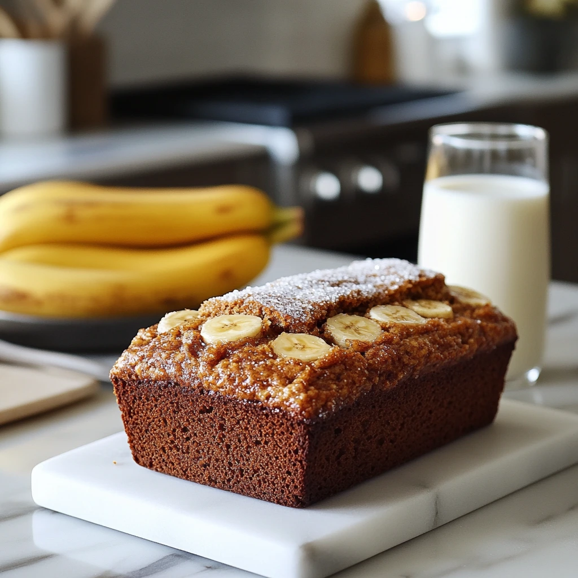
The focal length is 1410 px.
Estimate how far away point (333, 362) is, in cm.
61.7
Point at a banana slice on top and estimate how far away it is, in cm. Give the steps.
Location: (231, 328)
Edges: (200, 332), (262, 323)
Size in pixels = sqrt((262 - 200)^2 + (332 - 323)^2) = 63 px
True size ≈ 2.9 cm
Distance = focal length * true size / size in pixels = 1410 * 2.9 / 63 = 64.9 cm
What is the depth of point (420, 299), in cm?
70.8
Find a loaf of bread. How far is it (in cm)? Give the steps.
Location: (313, 380)
Edges: (122, 415), (512, 342)
Size in pixels = sqrt((512 - 122)^2 + (415 - 342)^2) = 397 px
True size ≈ 18.1 cm
Distance = focal length * true size / size in pixels = 1410 * 18.1 / 397 = 64.3 cm
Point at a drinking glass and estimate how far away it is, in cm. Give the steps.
Location: (491, 224)
Edges: (471, 122), (529, 384)
Size in pixels = sqrt((529 - 471)^2 + (384 - 122)^2) = 268 px
True size ≈ 15.4 cm
Distance = focal length * true size / size in pixels = 1410 * 15.4 / 268 = 81.0 cm
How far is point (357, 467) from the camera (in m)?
0.627
